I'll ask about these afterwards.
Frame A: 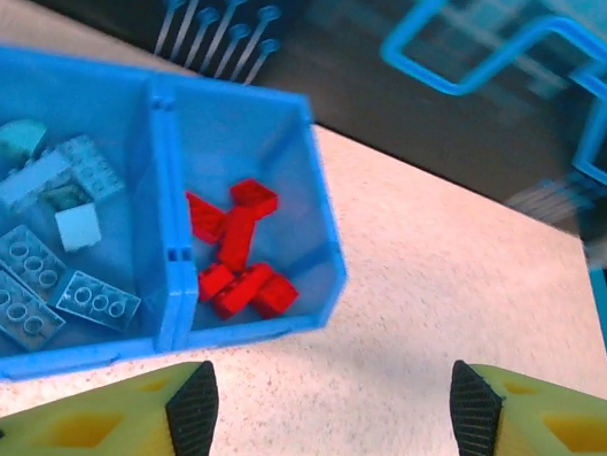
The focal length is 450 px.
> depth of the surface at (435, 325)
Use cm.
It's roughly 59.8 centimeters from the lens.
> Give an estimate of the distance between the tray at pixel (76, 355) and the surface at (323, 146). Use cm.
Best guess: 39.8 centimeters.
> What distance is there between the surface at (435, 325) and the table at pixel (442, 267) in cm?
Close to 9.2 centimeters.
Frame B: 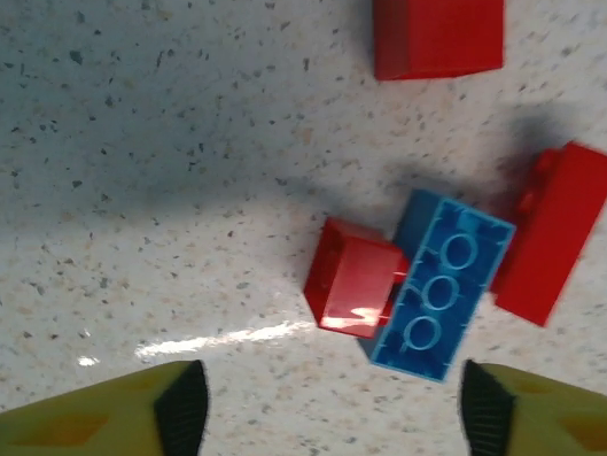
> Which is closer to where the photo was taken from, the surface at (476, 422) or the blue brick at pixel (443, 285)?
the surface at (476, 422)
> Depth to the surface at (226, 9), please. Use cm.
Around 14.6 centimeters.
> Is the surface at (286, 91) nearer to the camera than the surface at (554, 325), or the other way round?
It looks like the surface at (286, 91) is nearer.
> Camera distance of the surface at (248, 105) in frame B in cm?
That's 15.3 centimeters.
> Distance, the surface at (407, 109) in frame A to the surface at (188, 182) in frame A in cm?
It's about 30.3 centimeters.
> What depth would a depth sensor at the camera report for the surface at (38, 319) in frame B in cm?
The camera is 15.8 centimeters from the surface at (38, 319) in frame B.
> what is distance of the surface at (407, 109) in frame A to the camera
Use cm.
I'd say 59.2 centimeters.
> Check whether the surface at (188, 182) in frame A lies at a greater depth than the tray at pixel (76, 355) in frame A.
yes
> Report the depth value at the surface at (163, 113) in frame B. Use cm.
I'd say 15.0 centimeters.
